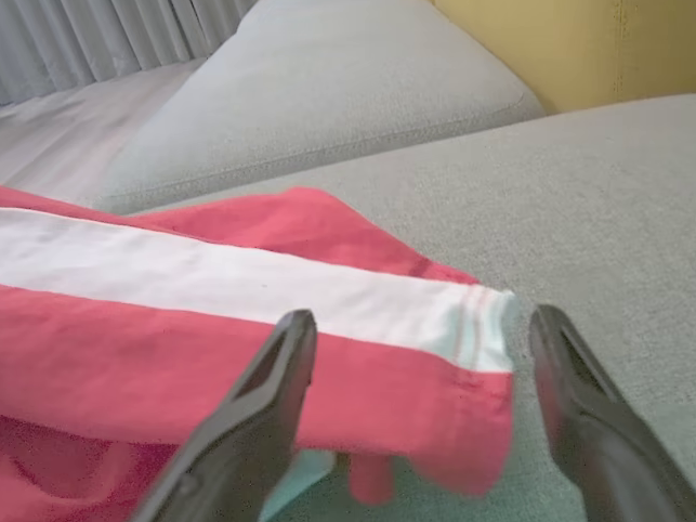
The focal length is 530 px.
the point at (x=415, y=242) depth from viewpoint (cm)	28.5
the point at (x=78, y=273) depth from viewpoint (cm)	18.2
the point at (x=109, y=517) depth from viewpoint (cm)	16.3
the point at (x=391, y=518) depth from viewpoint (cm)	16.5
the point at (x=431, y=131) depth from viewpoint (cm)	59.3
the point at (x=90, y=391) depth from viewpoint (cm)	15.6
